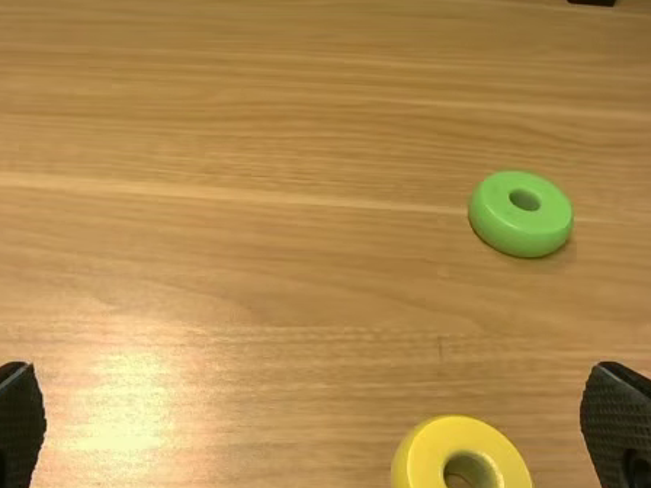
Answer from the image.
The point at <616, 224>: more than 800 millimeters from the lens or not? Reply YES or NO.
NO

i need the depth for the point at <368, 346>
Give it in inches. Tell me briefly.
The estimated depth of the point at <368, 346> from the camera is 9.9 inches.

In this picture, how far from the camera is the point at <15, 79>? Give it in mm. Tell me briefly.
Relative to the camera, the point at <15, 79> sits at a depth of 364 millimeters.

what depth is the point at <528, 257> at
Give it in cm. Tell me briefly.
Relative to the camera, the point at <528, 257> sits at a depth of 29.4 centimeters.

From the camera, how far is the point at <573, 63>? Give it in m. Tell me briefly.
The range from the camera to the point at <573, 63> is 0.452 meters.

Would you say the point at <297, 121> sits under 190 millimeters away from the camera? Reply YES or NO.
NO

